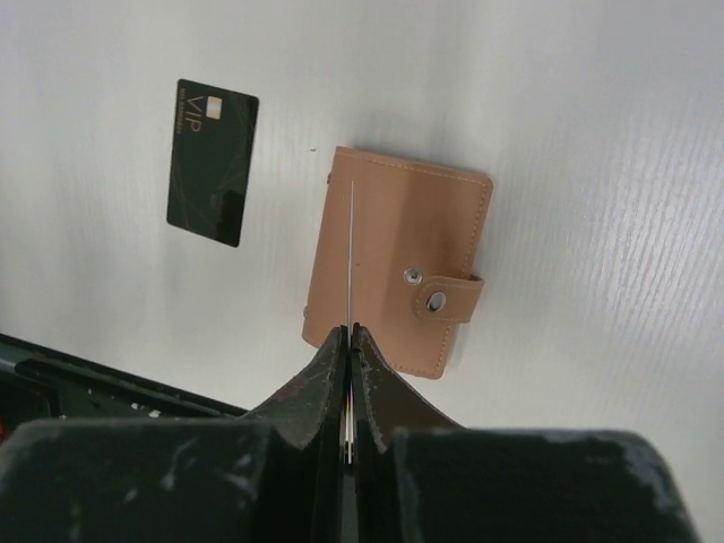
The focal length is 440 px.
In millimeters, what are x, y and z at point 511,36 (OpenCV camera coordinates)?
(64, -101, 187)

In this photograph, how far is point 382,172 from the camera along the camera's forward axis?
0.664 ft

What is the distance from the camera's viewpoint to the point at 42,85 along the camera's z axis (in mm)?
280

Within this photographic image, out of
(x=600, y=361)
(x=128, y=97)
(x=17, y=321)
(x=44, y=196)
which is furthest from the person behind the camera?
(x=17, y=321)

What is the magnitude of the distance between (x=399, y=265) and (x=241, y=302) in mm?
110

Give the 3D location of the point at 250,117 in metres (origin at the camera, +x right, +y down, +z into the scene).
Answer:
(-0.060, -0.085, 0.237)

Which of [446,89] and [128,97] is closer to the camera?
[446,89]

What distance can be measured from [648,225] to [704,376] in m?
0.073

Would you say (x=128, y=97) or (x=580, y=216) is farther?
(x=128, y=97)

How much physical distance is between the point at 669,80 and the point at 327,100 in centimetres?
14.7

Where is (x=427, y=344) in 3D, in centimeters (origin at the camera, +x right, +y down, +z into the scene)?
(3.2, 3.4, 22.1)

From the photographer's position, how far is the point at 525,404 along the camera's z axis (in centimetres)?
22.7

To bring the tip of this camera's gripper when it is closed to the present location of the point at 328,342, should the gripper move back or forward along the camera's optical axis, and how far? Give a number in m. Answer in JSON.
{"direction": "back", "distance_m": 0.026}

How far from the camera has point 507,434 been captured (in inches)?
1.31

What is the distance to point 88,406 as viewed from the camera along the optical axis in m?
0.345

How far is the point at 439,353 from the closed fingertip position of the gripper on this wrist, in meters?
0.086

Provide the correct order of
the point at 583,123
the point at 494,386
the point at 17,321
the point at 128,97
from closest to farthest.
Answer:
the point at 583,123 < the point at 494,386 < the point at 128,97 < the point at 17,321

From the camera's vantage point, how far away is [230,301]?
273mm

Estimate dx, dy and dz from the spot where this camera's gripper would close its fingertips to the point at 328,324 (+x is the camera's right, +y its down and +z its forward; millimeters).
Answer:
(-14, 5, 85)

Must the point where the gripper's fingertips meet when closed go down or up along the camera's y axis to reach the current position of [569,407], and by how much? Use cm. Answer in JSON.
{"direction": "down", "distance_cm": 4.6}

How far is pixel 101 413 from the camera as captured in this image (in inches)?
13.46

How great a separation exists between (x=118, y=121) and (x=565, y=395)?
0.297 metres

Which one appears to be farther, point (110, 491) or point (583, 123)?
point (583, 123)

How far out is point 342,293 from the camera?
226 millimetres

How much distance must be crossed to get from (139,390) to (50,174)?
6.41 inches

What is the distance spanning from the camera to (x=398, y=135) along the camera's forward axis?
213 mm

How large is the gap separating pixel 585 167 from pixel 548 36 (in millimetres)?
57
